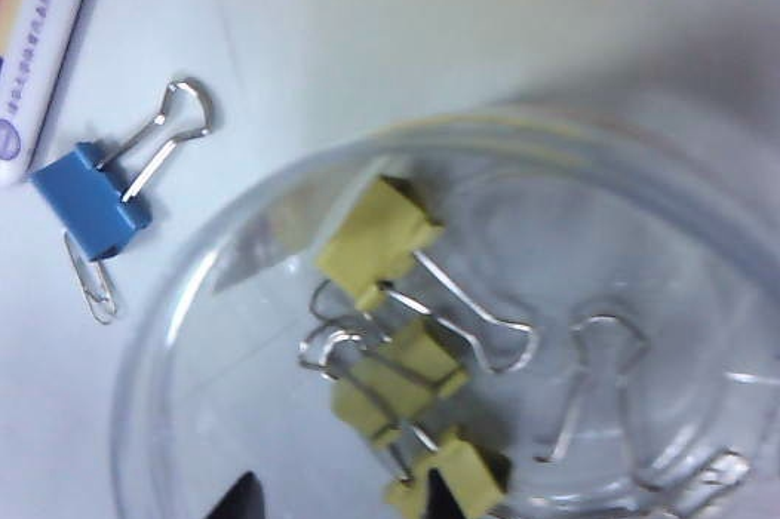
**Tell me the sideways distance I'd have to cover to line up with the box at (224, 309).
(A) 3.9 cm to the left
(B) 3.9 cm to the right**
(A)

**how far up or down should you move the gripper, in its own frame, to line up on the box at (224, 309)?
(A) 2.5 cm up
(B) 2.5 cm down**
(B)

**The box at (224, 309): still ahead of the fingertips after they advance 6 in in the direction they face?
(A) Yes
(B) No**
(B)

